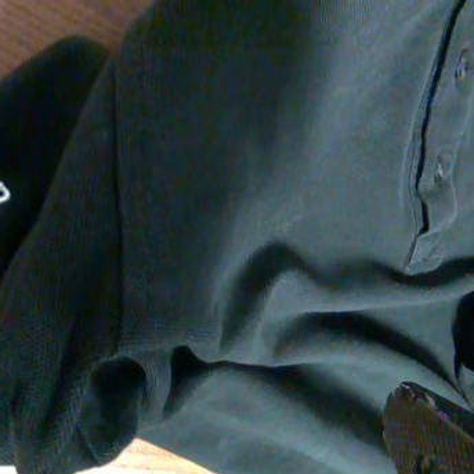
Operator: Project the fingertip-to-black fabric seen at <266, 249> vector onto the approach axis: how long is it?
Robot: Around 8.4 centimeters.
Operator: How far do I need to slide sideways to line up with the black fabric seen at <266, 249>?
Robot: Right 3.4 centimeters.
